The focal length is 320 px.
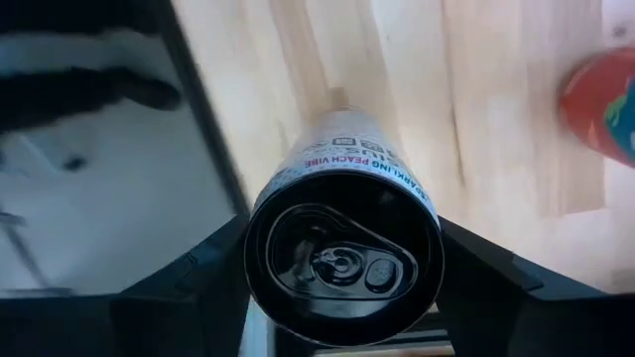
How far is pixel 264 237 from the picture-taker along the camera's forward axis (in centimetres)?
9.1

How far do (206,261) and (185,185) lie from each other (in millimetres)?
248

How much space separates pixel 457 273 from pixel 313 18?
204mm

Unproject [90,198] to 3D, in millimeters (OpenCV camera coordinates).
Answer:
(-230, 22, 326)

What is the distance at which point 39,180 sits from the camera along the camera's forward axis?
32.9 cm

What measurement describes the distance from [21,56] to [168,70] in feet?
0.462

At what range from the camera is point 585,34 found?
20.3cm

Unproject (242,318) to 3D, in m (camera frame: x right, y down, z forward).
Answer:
(-0.020, 0.039, 0.088)

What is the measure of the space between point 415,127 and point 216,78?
6.30 inches

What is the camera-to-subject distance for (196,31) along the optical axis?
0.811ft

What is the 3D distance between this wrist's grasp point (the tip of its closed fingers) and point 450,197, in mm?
178

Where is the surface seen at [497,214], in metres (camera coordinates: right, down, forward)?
(0.144, 0.030, 0.256)

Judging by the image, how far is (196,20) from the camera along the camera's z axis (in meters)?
0.245

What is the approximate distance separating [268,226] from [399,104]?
0.591ft

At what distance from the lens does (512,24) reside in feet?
0.685

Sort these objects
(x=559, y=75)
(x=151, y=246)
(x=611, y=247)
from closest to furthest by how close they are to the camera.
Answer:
(x=559, y=75)
(x=611, y=247)
(x=151, y=246)

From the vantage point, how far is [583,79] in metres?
0.197

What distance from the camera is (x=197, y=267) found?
2.73 inches

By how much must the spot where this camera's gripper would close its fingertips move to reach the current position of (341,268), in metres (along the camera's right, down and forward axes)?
(-0.003, 0.008, -0.015)

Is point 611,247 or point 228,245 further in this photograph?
point 611,247

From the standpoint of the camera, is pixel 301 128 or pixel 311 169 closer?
pixel 311 169

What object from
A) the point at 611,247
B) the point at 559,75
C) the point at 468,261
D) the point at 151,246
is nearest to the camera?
the point at 468,261

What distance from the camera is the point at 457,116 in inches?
9.26

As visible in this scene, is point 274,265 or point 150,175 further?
point 150,175

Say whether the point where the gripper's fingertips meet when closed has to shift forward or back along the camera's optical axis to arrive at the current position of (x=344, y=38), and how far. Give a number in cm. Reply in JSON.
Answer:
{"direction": "forward", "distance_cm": 12.1}

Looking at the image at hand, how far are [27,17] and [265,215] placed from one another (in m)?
0.322

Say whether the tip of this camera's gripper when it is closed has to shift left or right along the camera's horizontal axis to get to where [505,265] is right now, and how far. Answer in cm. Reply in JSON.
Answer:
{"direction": "right", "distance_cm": 3.1}
